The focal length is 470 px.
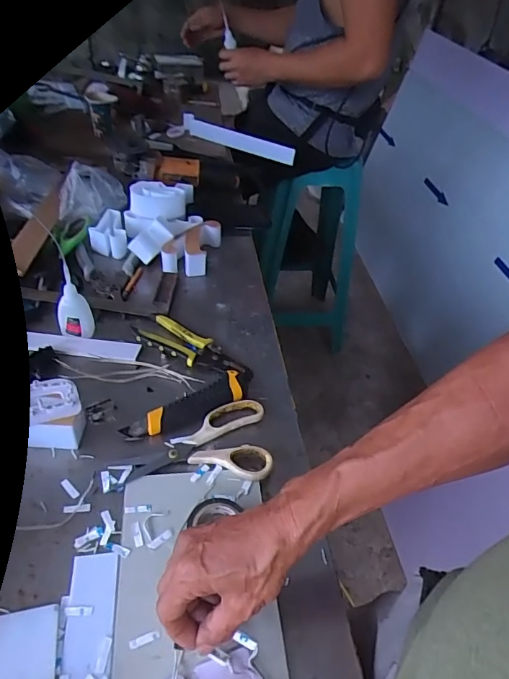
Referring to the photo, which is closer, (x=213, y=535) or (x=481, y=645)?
(x=481, y=645)

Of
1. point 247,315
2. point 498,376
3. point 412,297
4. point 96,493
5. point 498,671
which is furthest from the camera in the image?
point 412,297

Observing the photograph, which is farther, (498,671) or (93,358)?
(93,358)

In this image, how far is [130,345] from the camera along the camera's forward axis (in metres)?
0.63

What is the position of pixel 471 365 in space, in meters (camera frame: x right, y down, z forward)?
(0.162, 0.019, 0.349)

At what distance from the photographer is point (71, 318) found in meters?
0.62

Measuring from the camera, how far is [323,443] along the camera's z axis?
1.44m

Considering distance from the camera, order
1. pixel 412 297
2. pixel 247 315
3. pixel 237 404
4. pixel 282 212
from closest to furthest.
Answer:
pixel 237 404 → pixel 247 315 → pixel 282 212 → pixel 412 297

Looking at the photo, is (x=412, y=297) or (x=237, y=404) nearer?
(x=237, y=404)

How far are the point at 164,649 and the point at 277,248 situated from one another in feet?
4.97

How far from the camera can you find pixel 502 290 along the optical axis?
62.15 inches

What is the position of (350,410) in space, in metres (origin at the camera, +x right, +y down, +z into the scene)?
(0.328, 0.244, 1.614)

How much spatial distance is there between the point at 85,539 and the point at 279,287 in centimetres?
160.7

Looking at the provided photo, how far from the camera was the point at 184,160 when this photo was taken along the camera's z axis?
96.0 cm

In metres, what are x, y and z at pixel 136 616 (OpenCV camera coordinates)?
(-0.100, 0.235, 0.398)

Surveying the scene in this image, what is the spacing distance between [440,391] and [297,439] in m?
0.23

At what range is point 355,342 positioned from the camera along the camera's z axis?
181.3 centimetres

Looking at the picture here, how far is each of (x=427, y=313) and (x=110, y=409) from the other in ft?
4.93

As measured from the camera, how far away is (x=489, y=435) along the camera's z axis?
13.07 inches

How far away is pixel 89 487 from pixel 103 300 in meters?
0.30

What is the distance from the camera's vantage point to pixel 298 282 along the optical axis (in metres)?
1.99

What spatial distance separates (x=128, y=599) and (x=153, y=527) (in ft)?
0.21

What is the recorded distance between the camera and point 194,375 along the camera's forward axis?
60.2cm
